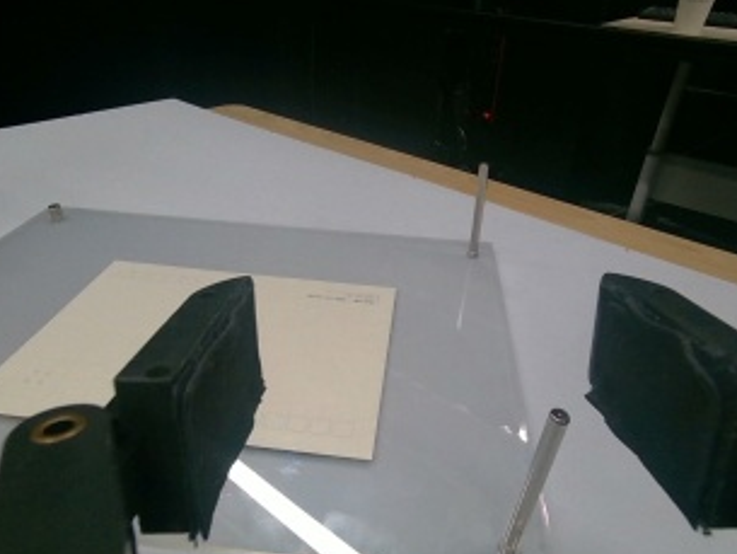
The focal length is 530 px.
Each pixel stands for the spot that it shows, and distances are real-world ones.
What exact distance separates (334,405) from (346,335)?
53mm

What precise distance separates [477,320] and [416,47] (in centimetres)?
143.6

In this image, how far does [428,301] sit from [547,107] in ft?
5.350

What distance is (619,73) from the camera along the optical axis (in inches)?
60.68

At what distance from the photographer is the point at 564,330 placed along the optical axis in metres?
0.306

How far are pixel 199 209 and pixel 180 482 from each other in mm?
370

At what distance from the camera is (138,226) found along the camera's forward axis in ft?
1.260

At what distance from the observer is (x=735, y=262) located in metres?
0.424

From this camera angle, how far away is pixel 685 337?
0.239 ft

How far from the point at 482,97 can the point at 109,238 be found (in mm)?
1853

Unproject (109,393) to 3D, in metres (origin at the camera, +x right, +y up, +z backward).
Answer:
(-0.119, -0.054, -0.244)

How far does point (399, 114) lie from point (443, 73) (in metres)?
0.182

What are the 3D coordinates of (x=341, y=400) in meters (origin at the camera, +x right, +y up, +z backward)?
(-0.012, -0.058, -0.248)

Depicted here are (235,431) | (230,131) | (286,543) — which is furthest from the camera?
(230,131)

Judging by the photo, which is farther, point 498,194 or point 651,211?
point 651,211

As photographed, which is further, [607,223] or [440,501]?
[607,223]

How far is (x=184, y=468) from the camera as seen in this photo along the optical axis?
0.069 m

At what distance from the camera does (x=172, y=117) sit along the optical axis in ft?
2.032

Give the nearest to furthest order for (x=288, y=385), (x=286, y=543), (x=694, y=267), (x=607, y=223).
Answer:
(x=286, y=543), (x=288, y=385), (x=694, y=267), (x=607, y=223)

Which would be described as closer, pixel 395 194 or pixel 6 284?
pixel 6 284

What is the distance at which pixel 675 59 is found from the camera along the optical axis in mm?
937

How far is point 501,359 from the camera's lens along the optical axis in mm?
280

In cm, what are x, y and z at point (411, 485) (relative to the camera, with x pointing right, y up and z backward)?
(1.8, -8.4, -21.1)
